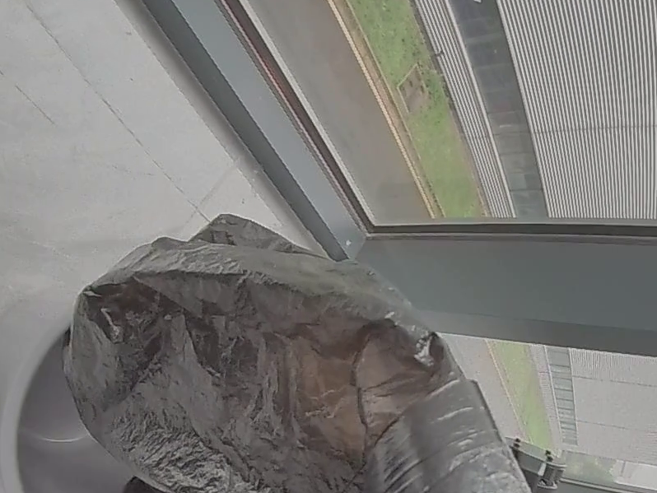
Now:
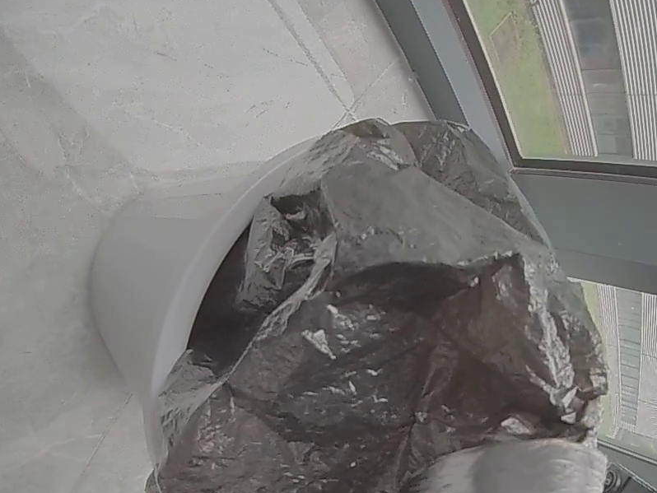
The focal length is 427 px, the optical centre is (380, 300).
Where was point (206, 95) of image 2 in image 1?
[67, 213]
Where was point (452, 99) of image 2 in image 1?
[293, 183]
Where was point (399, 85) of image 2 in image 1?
[245, 177]
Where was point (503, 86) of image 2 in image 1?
[345, 167]
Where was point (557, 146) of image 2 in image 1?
[401, 214]
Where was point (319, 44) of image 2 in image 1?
[166, 154]
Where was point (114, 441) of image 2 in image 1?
out of view
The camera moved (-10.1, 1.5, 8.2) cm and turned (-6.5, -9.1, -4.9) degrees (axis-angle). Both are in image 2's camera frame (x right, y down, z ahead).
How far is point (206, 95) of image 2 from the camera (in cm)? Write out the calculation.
Same point in image 1: (67, 213)
Lens distortion: too large to triangulate
Estimated depth ≈ 32.5 cm
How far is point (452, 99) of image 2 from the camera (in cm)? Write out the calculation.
Same point in image 1: (293, 183)
Lens distortion: too large to triangulate
Estimated depth ≈ 51.0 cm
